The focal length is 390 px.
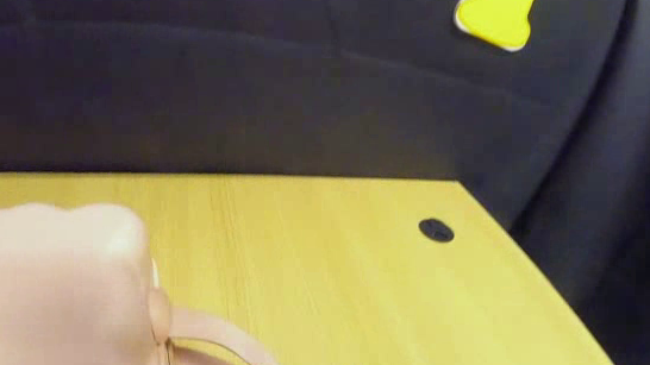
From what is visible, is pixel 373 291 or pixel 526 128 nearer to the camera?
pixel 373 291

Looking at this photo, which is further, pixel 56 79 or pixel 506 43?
pixel 506 43

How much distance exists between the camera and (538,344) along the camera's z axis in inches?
15.09

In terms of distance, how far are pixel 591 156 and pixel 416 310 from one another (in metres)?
0.427

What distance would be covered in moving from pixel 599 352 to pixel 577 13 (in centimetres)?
54.5

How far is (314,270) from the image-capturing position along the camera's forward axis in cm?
43.7

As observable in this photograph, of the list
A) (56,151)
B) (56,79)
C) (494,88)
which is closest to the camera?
(56,79)

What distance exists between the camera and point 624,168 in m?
0.522

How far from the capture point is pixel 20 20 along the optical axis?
0.285 m

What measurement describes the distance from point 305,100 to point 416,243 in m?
0.269

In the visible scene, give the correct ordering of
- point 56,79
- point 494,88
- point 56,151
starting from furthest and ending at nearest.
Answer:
point 494,88 → point 56,151 → point 56,79

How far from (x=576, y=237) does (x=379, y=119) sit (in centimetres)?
48.7

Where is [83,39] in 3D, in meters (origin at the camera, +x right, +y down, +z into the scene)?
(-0.265, -0.189, 0.339)

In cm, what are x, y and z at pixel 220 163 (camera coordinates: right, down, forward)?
(-14.7, -3.2, 52.5)

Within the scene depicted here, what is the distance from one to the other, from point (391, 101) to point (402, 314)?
0.321 metres

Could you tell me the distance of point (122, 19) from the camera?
0.342m

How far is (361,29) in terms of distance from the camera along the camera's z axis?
0.437 m

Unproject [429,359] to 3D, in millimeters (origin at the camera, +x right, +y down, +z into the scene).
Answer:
(112, 207, 347)

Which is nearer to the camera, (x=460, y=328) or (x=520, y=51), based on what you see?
(x=460, y=328)

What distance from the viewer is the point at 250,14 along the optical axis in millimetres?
389

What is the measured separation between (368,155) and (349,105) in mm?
101

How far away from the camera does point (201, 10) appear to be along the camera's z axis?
1.207 feet

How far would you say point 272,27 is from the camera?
40.7cm
